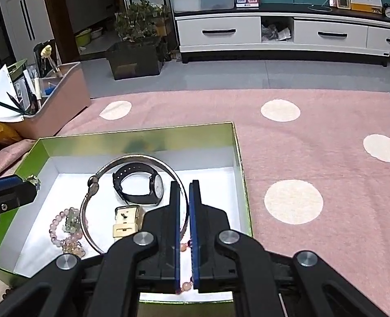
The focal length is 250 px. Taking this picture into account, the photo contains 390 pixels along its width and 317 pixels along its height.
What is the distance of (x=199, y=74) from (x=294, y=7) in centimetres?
87.9

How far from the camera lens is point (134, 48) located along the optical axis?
62.43 inches

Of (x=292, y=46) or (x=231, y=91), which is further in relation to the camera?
(x=292, y=46)

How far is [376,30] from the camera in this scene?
1.306 meters

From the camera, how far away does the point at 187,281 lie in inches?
8.94

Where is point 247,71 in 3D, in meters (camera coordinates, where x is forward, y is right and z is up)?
(1.580, 0.355, 0.569)

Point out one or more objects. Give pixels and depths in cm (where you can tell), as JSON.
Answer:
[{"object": "box", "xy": [241, 170], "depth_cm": 23.3}, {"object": "metal bangle", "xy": [95, 186]}]

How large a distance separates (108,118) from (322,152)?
0.392 meters

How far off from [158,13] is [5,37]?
2.128 meters

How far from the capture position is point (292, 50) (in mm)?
1600

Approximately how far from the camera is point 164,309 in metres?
0.158

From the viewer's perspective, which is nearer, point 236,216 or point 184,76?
point 236,216

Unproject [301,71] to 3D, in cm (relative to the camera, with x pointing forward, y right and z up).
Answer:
(151.0, 72.3, 56.3)

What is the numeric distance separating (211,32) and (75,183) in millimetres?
1576

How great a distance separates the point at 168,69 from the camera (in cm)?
176.0

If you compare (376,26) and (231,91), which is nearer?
(231,91)

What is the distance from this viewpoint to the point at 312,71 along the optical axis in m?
1.509

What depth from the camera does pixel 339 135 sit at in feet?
1.164
